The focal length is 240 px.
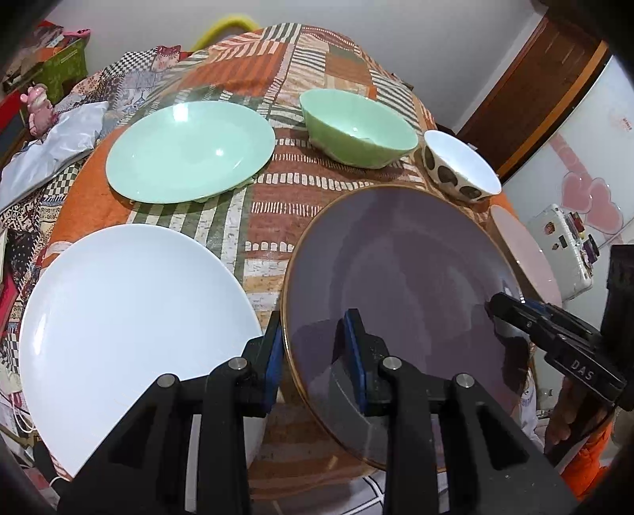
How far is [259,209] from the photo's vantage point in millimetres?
188

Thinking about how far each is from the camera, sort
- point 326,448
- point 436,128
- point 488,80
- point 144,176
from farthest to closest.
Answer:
point 488,80 → point 436,128 → point 144,176 → point 326,448

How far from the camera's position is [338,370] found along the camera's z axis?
10.6 centimetres

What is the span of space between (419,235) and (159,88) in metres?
0.576

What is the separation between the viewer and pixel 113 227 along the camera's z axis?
0.442 feet

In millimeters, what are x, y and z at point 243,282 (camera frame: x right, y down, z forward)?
(-49, 18, 157)

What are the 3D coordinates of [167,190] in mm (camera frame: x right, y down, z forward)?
(-129, -56, 175)

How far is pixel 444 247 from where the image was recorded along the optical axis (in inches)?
6.81

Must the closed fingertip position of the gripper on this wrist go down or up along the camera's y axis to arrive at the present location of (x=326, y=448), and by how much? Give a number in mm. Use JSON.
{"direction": "down", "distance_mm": 76}

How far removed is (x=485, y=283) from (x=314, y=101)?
266 millimetres

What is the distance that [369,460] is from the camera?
7.7 cm

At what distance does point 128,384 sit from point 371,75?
0.680 m

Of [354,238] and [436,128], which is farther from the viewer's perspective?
[436,128]

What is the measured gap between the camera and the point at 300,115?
0.969ft

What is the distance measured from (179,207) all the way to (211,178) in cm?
4.1

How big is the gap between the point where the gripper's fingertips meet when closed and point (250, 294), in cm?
5.1

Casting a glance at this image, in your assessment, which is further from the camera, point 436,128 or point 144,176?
point 436,128

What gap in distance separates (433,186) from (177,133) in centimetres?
32.7

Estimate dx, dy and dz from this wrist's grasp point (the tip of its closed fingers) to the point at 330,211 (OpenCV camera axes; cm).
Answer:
(0.8, -6.2, 1.5)

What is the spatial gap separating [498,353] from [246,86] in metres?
0.465

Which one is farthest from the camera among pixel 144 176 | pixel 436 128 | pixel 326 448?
pixel 436 128

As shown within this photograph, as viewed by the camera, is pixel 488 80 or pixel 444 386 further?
pixel 488 80

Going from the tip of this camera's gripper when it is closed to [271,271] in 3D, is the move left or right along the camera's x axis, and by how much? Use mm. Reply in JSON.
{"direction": "left", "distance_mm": 31}

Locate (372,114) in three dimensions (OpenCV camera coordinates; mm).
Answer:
(74, -191, 284)

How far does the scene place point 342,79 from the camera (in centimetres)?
41.9

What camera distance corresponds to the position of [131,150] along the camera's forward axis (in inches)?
7.24

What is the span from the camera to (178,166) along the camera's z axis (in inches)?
7.73
